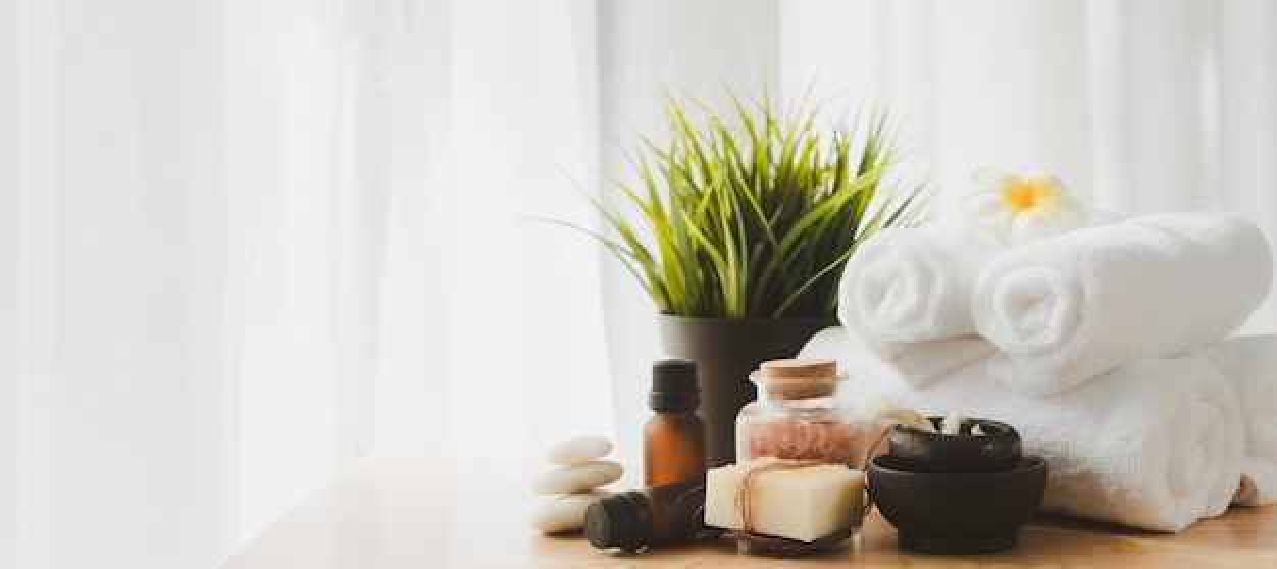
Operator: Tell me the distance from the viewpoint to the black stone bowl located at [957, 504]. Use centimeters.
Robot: 134.9 centimeters.
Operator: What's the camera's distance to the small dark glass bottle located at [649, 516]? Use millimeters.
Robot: 1385 millimeters.
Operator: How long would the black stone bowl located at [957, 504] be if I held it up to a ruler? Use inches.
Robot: 4.0 inches.
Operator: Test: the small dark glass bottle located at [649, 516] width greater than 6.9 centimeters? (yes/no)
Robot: No.
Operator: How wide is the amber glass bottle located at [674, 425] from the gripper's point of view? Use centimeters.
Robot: 4.0 centimeters.
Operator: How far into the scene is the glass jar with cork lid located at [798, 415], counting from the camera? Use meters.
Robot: 1.446 meters.
